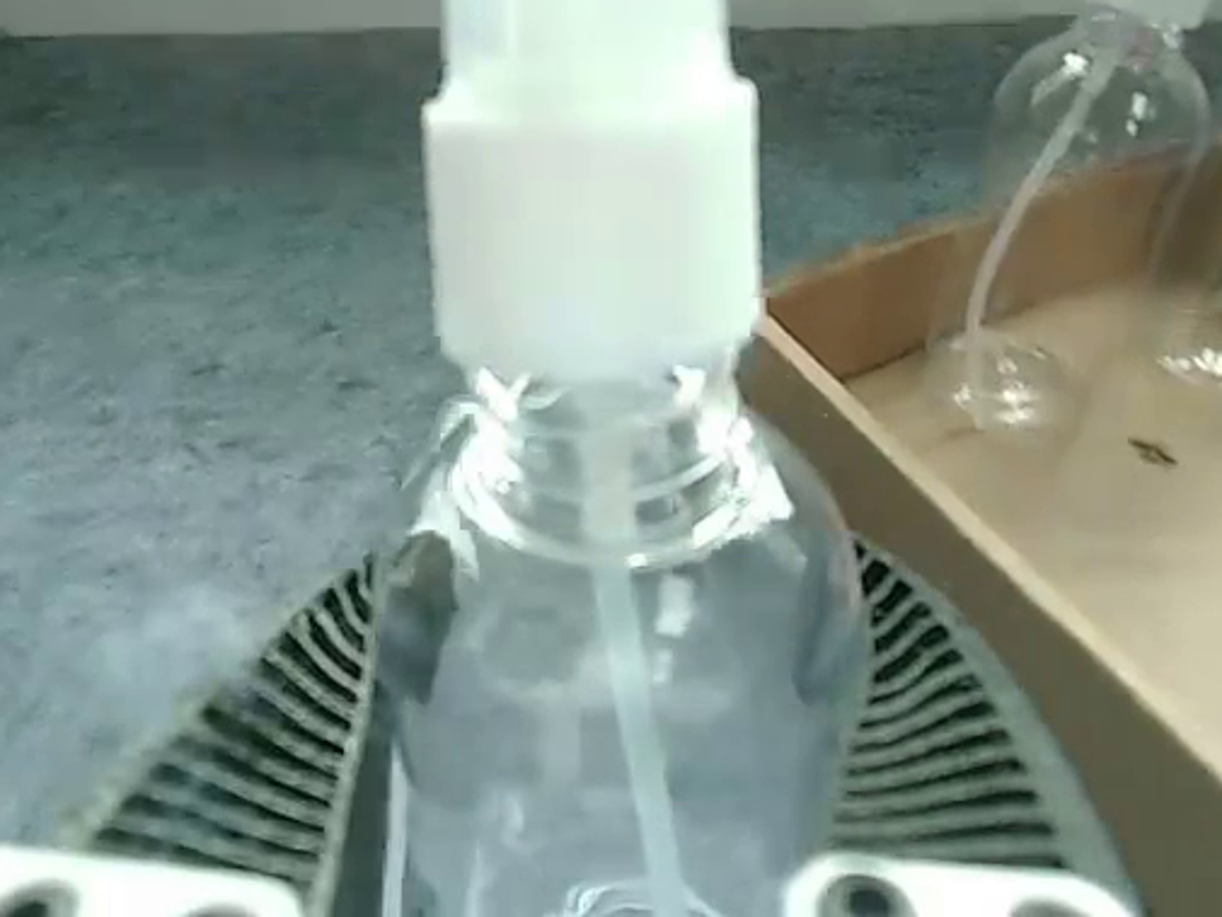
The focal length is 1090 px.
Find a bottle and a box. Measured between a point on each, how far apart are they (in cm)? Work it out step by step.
Bottle: at (1102, 95), depth ≈ 21.6 cm
Box: at (1145, 577), depth ≈ 23.5 cm
Offset across the image ≈ 10.1 cm
Depth offset = 23.5 − 21.6 = 1.9 cm
Distance = √(offset across the image² + depth offset²) = √(10.1² + 1.9²) = 10.3 cm
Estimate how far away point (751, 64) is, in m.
0.417
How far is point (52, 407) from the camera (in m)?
0.288
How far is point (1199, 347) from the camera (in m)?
0.286
